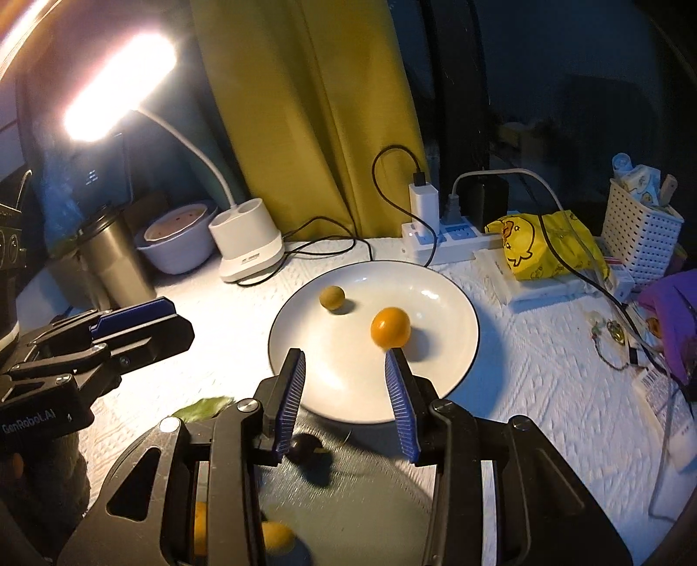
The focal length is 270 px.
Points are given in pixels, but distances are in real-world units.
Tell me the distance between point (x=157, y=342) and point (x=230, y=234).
28.6 cm
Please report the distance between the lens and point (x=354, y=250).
37.3 cm
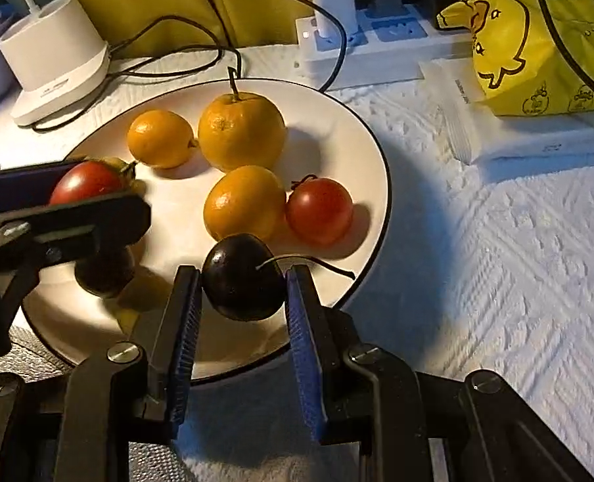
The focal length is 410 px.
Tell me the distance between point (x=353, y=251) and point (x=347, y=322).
6.4 cm
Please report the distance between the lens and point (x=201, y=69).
29.7 cm
